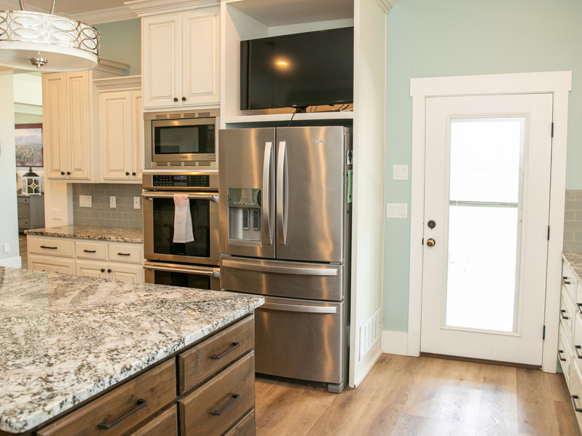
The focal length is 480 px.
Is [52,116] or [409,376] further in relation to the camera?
[52,116]

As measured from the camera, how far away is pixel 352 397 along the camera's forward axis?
3.04 m

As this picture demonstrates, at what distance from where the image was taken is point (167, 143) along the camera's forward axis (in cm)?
366

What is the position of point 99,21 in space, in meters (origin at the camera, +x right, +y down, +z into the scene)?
(-1.85, -1.90, 4.66)

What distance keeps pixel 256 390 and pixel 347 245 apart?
111cm

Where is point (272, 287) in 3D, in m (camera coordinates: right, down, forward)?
(-0.12, 0.45, 3.17)

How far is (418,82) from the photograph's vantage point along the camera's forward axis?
3.50m

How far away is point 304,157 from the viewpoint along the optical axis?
3.01 meters

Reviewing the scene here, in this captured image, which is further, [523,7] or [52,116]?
[52,116]

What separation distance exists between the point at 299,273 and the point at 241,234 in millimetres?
500

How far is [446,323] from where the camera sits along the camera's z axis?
3.60 meters

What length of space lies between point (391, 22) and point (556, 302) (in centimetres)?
235

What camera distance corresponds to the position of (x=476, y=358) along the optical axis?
353cm

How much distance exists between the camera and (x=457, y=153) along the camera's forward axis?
3.48 metres

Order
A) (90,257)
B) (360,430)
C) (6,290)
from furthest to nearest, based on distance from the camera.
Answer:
(90,257) > (360,430) > (6,290)

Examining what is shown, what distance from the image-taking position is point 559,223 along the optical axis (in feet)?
10.7

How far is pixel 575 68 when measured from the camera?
3.15 meters

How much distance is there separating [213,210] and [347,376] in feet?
4.81

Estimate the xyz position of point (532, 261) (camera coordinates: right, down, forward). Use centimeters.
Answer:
(171, 31, 335)

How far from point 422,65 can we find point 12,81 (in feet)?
18.7

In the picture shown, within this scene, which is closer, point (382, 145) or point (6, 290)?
point (6, 290)

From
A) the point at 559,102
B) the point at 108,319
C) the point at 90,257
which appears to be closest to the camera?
the point at 108,319

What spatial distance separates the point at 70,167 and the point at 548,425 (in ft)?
13.8
